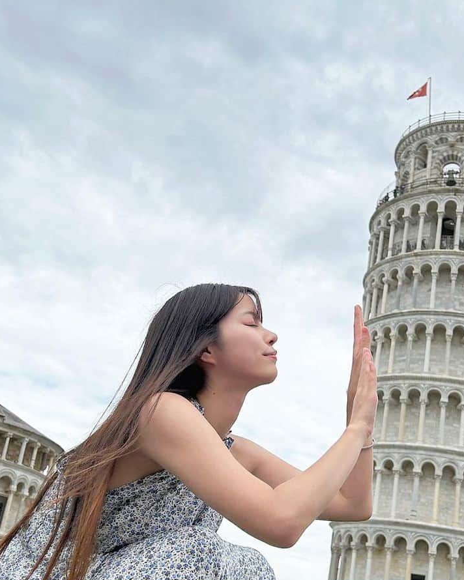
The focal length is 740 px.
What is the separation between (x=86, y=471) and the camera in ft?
8.18

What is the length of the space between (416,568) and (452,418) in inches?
347

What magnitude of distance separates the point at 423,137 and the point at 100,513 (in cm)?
5255

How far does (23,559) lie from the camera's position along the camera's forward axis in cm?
260

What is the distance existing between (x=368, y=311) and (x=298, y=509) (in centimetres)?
4728

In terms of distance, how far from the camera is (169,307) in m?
2.95

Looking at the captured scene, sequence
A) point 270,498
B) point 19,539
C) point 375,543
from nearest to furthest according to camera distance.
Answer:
point 270,498, point 19,539, point 375,543

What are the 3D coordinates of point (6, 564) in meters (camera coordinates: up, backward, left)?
(-0.97, -2.62, 0.80)

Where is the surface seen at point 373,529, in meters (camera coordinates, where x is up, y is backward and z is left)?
(-13.28, -40.06, -7.86)

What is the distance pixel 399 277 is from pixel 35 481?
28.0 metres

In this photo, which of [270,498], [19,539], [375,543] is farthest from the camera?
[375,543]

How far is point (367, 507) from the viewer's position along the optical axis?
3342mm

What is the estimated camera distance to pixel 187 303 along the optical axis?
9.61ft

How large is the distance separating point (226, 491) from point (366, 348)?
46.7 inches

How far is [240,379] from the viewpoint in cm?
286

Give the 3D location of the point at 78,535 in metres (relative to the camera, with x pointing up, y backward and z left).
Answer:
(-0.80, -2.41, 0.50)

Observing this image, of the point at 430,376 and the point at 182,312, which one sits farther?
the point at 430,376

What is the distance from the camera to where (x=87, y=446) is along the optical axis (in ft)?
8.69

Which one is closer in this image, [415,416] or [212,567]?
[212,567]

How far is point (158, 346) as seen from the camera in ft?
9.36

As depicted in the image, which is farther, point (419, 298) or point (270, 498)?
point (419, 298)

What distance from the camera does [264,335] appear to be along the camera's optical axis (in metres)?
2.92

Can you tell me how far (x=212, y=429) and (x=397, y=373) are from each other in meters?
42.5
